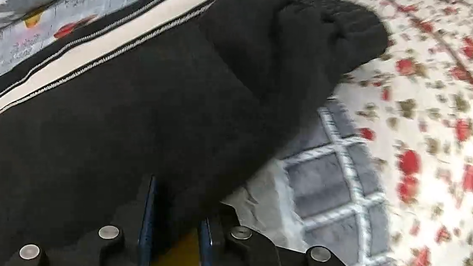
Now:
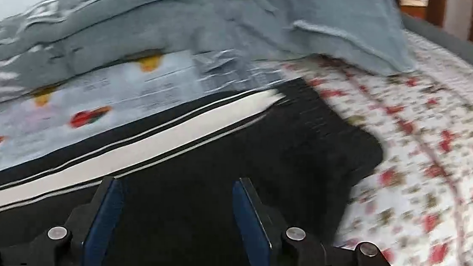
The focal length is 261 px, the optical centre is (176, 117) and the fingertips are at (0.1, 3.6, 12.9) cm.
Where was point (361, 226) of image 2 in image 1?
[376, 114]
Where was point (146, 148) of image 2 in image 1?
[107, 42]
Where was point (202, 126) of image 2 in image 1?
[168, 11]
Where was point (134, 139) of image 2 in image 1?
[96, 35]
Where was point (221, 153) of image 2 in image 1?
[189, 36]
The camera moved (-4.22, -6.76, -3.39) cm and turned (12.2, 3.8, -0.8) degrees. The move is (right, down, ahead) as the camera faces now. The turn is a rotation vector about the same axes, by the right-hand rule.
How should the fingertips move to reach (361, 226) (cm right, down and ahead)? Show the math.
In image 1: (376, 114)
Lens distortion: too large to triangulate
Estimated depth ≈ 17.1 cm
Right of the camera ≈ 16.2 cm
Down from the camera ≈ 9.6 cm
Offset = (right, down, depth) - fingertips = (16.2, 9.6, 17.1) - (0.1, 3.6, 12.9) = (16.1, 6.0, 4.2) cm
Between the fingers? no
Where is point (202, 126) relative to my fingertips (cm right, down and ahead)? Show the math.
In image 1: (168, 11)
Lens distortion: too large to triangulate
Estimated depth ≈ 27.9 cm
Right of the camera = (x - centre x) · depth / focal length = (202 - 176) · 27.9 / 261 = 2.8 cm
Down from the camera = (y - centre y) · depth / focal length = (126 - 117) · 27.9 / 261 = 1.0 cm
Offset = (right, down, depth) - fingertips = (2.8, 1.0, 27.9) - (0.1, 3.6, 12.9) = (2.7, -2.6, 15.0) cm
Between the fingers? no
